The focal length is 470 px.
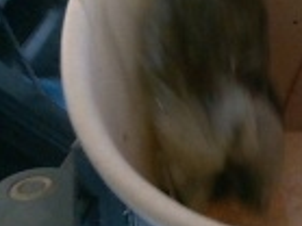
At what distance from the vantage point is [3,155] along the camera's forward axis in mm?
1428

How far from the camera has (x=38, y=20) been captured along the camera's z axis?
184.1 cm

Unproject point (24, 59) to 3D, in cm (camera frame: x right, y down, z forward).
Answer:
(-44.5, -19.9, 183.0)

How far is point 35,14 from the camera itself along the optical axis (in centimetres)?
188.7

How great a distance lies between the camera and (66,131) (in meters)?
1.436

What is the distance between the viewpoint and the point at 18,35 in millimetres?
1913

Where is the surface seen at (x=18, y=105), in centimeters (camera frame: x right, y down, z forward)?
(-36.0, -2.7, 143.1)

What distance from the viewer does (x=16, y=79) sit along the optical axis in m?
1.494

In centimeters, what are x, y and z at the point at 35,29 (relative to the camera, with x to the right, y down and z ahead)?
(-41.1, -31.2, 182.7)

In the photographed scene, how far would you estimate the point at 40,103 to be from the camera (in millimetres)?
1477

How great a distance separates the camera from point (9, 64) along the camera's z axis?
1859 mm

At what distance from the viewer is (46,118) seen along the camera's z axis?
1443 mm
